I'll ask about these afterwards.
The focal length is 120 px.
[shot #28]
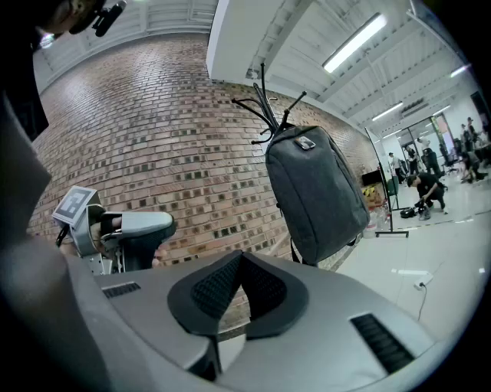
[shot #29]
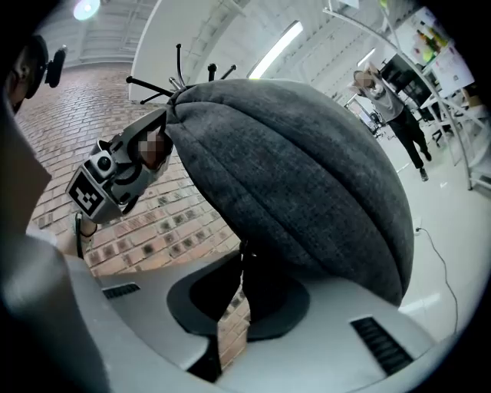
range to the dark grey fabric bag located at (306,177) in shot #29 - 0.059m.
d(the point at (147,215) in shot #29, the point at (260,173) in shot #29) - 0.588m.
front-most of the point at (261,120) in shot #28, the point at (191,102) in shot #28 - The point at (191,102) in shot #28.
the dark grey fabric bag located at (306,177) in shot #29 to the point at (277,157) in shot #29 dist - 0.020m.
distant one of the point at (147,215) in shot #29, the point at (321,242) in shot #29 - The point at (147,215) in shot #29.
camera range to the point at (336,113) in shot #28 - 2.157m.
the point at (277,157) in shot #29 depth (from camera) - 0.065m.
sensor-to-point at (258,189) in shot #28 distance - 0.916m.
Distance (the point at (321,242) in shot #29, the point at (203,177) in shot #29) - 0.093m.
